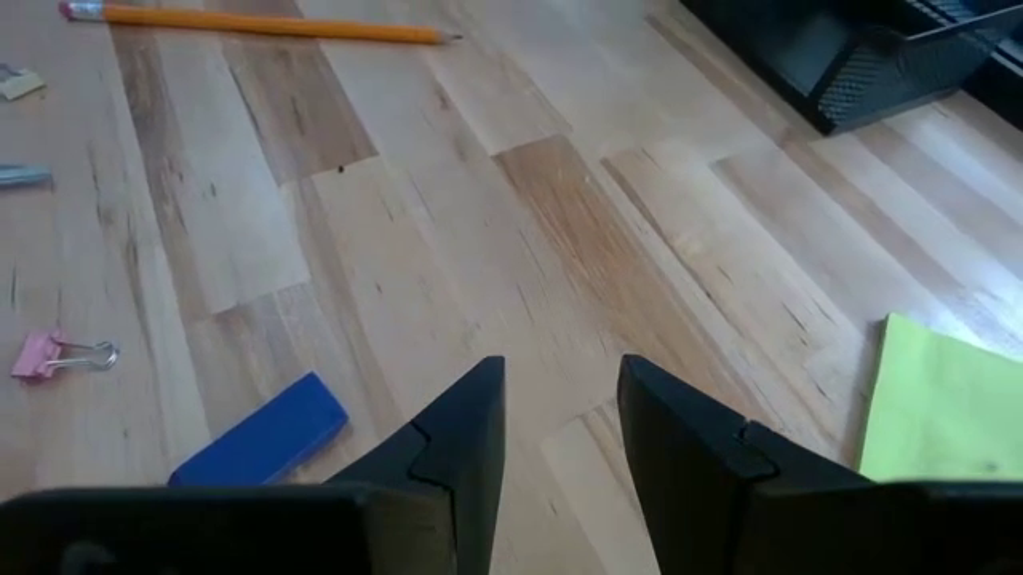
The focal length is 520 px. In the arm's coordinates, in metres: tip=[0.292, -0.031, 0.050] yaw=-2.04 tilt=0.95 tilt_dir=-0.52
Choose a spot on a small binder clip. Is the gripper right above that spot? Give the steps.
Small binder clip: pixel (58, 355)
Spot straight below the gripper: (541, 461)
Offset right in the image: about -0.151 m
Offset up in the image: about 0.026 m
Image right, in the arm's axes = (cos(yaw), sin(yaw)) = (cos(-2.04), sin(-2.04)) = (-0.452, -0.892)
Image up, in the arm's axes = (-sin(yaw), cos(yaw)) = (0.892, -0.452)
Move = offset right * image right + offset up * image up = -0.151 * (-0.452, -0.892) + 0.026 * (0.892, -0.452) = (0.091, 0.123) m
Target = tip + move = (0.292, -0.031) + (0.091, 0.123) = (0.383, 0.092) m
Length of the move = sqrt(0.091^2 + 0.123^2) = 0.153 m
Lined up (within 0.02 m)? 0.153 >= 0.02, so no
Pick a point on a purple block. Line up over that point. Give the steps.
Purple block: pixel (262, 432)
Spot straight below the gripper: (541, 461)
Offset right in the image: about -0.083 m
Offset up in the image: about 0.004 m
Image right, in the arm's axes = (cos(yaw), sin(yaw)) = (cos(-2.04), sin(-2.04)) = (-0.452, -0.892)
Image up, in the arm's axes = (-sin(yaw), cos(yaw)) = (0.892, -0.452)
Move = offset right * image right + offset up * image up = -0.083 * (-0.452, -0.892) + 0.004 * (0.892, -0.452) = (0.041, 0.072) m
Target = tip + move = (0.292, -0.031) + (0.041, 0.072) = (0.333, 0.041) m
Length of the move = sqrt(0.041^2 + 0.072^2) = 0.083 m
Lined up before moving (within 0.02 m)? 0.083 >= 0.02, so no
